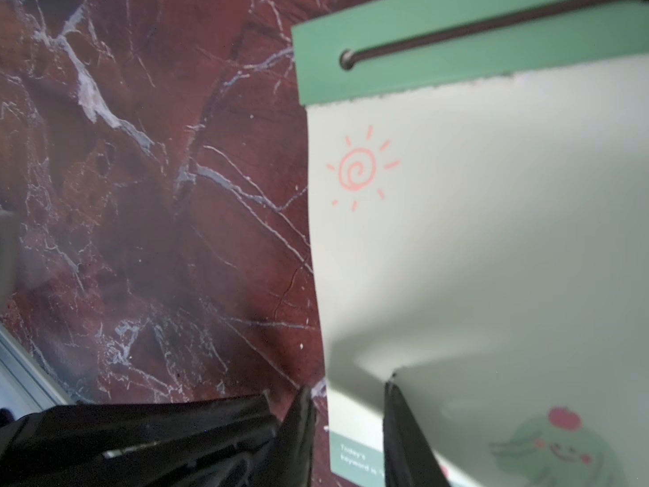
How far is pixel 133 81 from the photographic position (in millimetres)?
147

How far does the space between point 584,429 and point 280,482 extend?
72 millimetres

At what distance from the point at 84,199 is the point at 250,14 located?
0.16 meters

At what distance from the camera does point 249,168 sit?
0.404ft

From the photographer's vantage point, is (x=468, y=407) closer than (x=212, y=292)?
Yes

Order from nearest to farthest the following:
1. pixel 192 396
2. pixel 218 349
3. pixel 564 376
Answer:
pixel 564 376, pixel 218 349, pixel 192 396

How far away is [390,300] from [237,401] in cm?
8.8

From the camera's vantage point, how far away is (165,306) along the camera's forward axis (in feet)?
0.58

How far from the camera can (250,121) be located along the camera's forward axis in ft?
0.39

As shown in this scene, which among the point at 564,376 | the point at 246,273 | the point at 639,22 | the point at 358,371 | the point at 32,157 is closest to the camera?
the point at 639,22

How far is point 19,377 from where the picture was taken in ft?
1.13

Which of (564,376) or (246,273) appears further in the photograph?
(246,273)

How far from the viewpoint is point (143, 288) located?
185 mm

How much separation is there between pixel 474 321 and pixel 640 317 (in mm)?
33

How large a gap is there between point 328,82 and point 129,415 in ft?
0.43

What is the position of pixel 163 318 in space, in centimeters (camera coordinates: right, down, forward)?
(-9.2, 4.0, 18.2)

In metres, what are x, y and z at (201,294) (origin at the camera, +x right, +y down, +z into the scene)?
(-0.062, 0.024, 0.158)

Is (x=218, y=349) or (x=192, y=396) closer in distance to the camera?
(x=218, y=349)

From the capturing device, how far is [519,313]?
0.231 feet

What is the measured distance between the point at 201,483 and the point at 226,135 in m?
0.12

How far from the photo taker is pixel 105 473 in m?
0.10

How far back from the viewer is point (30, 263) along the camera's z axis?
0.875 ft

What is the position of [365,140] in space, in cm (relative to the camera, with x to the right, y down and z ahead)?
(1.1, -2.6, 8.0)
